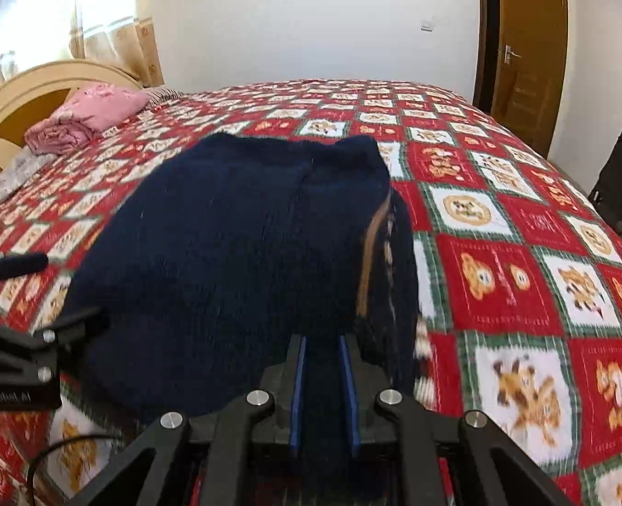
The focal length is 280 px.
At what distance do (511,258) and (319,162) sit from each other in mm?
179

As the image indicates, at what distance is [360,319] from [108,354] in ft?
0.448

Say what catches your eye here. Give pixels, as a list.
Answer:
- folded pink cloth (87, 114)
- wooden door (528, 45)
- wooden headboard (9, 105)

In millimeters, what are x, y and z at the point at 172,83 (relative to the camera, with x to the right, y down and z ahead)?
(-1134, -1398, 1797)

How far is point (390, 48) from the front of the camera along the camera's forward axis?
1.664m

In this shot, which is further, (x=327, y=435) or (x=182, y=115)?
(x=182, y=115)

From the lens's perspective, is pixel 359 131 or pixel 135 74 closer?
pixel 359 131

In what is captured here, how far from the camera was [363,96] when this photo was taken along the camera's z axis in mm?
742

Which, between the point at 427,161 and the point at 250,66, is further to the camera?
the point at 250,66

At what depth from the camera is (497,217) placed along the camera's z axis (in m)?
0.238

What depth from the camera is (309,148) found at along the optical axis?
235mm

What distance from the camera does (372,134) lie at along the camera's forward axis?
0.442m

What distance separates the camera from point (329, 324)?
0.124 m

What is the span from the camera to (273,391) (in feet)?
0.254

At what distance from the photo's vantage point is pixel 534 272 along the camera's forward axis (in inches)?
7.03

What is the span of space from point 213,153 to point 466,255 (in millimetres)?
241

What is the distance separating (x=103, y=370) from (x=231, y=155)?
0.203m

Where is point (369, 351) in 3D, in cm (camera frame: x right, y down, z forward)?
(2.4, 4.0, 10.9)
